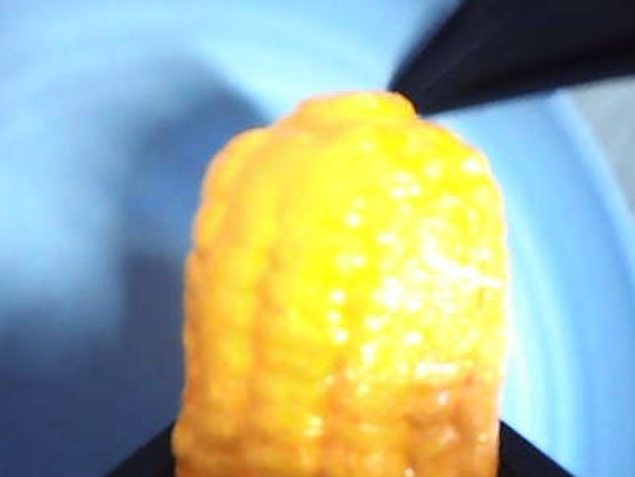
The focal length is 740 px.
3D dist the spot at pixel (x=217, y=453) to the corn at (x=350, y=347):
0.8 inches.
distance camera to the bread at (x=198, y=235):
Can't see any bread.
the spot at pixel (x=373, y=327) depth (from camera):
3.2 inches.
